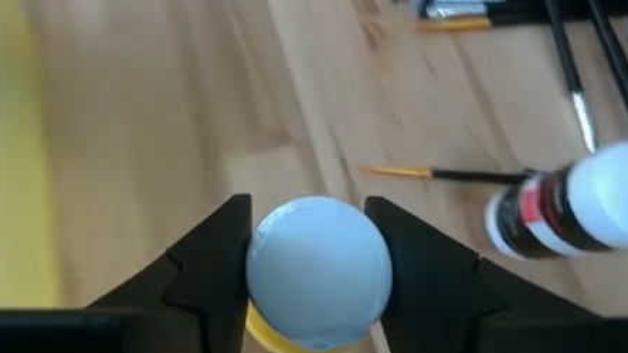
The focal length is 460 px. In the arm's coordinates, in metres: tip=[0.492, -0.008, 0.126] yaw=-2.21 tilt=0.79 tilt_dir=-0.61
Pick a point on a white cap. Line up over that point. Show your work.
White cap: pixel (319, 257)
Where the gripper would land: (313, 226)
Offset right in the image ~ -0.001 m
Offset up in the image ~ -0.012 m
Image right, in the arm's axes = (cos(yaw), sin(yaw)) = (cos(-2.21), sin(-2.21)) = (-0.597, -0.803)
Image up, in the arm's axes = (-sin(yaw), cos(yaw)) = (0.803, -0.597)
Move = offset right * image right + offset up * image up = -0.001 * (-0.597, -0.803) + (-0.012) * (0.803, -0.597) = (-0.009, 0.008) m
Goal = tip + move = (0.492, -0.008) + (-0.009, 0.008) = (0.483, 0.000) m
Length of the move = sqrt((-0.009)**2 + 0.008**2) = 0.012 m
Lined up before moving (within 0.02 m)? 0.012 < 0.02, so yes
